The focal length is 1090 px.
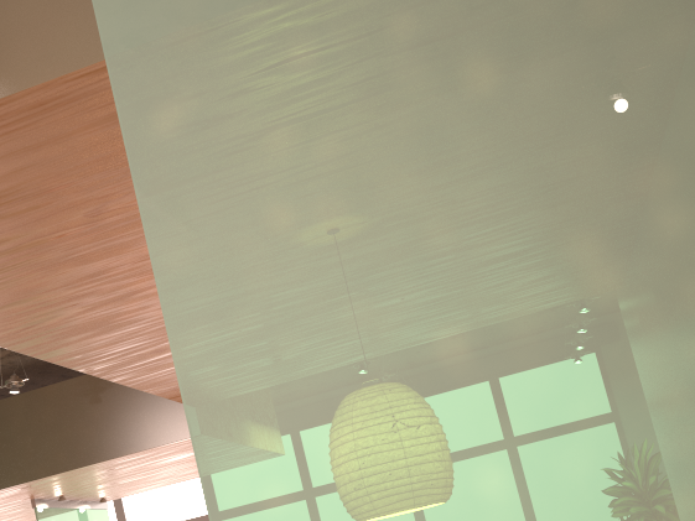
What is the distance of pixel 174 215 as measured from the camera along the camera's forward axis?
3.82 feet

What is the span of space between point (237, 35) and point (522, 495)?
56cm

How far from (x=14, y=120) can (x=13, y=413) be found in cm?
470

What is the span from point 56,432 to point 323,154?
6038 millimetres

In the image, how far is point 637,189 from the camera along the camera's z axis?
3.54 feet

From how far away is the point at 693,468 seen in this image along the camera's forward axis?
1.01 m

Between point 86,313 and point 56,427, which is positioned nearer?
point 86,313

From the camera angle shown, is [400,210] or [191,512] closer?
[400,210]

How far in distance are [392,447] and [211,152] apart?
365 mm

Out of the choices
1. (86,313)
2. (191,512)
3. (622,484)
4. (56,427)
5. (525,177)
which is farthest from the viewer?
(191,512)

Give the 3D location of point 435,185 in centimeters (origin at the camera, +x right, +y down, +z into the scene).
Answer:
(9, -7, 112)

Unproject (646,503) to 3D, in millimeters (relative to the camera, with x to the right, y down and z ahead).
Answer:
(274, 223, 1010)

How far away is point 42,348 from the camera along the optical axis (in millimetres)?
4471

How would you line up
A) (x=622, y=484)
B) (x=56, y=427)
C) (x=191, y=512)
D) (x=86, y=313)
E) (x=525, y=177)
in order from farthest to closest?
(x=191, y=512)
(x=56, y=427)
(x=86, y=313)
(x=525, y=177)
(x=622, y=484)

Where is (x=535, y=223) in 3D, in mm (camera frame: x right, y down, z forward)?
(179, -33, 1089)

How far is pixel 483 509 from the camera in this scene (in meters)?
1.03

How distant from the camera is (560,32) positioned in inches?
44.4

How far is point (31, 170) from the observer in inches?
112

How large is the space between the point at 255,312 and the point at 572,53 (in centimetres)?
39

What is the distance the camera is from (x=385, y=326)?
3.59 ft

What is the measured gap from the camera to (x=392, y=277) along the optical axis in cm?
110

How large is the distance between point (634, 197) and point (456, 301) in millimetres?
189
